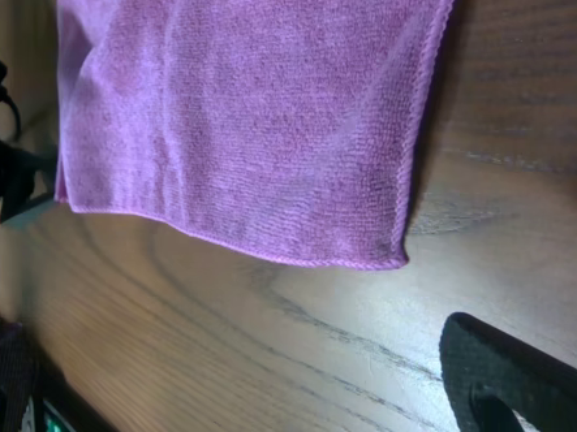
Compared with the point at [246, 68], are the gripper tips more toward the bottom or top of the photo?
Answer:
bottom
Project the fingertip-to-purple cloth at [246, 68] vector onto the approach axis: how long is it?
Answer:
13.1 cm
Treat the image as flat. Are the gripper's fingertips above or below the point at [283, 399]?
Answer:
above
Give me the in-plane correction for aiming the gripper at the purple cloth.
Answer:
0.9 cm right / 4.4 cm up
